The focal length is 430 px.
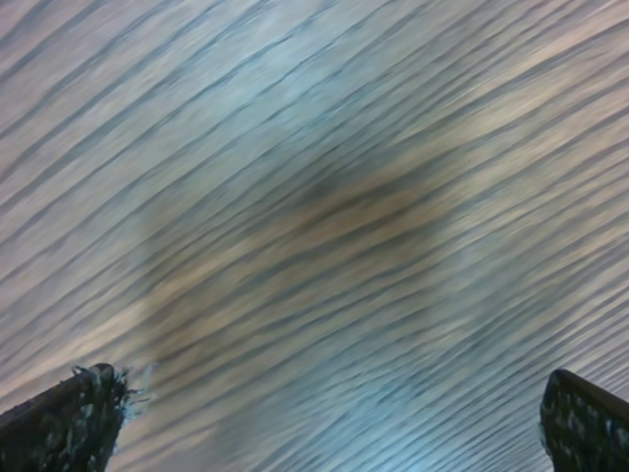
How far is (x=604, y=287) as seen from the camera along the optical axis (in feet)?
0.479

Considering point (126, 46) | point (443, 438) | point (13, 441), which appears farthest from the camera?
point (443, 438)

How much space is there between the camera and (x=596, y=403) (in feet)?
0.242

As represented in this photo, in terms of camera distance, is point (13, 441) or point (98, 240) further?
point (98, 240)

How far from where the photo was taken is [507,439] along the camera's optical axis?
15.5cm

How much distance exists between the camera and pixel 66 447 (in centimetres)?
7.7

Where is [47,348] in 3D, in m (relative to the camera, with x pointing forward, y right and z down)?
(0.151, -0.092, 0.039)

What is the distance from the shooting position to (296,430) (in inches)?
6.12

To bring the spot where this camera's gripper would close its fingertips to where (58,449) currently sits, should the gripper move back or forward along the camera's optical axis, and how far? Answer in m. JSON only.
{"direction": "back", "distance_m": 0.021}

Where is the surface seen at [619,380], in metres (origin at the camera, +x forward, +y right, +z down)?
(0.152, 0.114, 0.054)

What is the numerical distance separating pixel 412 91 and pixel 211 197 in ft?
0.244

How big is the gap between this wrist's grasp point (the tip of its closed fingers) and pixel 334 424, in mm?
69

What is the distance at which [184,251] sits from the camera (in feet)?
0.477

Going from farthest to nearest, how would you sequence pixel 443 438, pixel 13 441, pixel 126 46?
pixel 443 438
pixel 126 46
pixel 13 441

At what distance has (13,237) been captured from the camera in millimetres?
145

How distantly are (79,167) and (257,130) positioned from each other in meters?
0.059

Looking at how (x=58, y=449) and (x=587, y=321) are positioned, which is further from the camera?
(x=587, y=321)

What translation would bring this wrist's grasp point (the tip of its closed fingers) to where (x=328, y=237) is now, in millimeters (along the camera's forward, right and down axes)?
(49, 0, -34)

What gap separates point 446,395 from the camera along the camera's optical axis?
0.153 meters

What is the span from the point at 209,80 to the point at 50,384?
0.118m

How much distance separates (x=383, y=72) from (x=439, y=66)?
1.9 centimetres

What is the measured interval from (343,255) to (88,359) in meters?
0.096

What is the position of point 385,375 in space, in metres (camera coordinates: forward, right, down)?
(0.152, 0.026, 0.050)

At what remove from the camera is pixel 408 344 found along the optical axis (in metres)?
0.150

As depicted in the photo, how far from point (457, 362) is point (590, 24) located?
123 mm

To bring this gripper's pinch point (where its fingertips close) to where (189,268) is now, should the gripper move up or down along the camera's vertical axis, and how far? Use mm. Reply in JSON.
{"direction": "up", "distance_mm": 24}

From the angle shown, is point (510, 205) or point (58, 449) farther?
point (510, 205)
